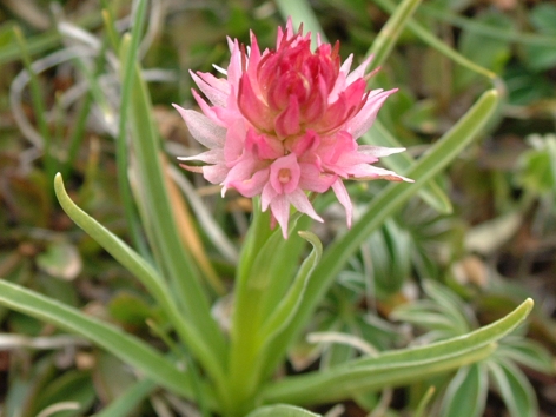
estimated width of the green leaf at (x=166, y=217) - 0.003 metres.
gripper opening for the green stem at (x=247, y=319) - 0.003 metres.
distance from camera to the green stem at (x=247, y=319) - 0.115 metres.
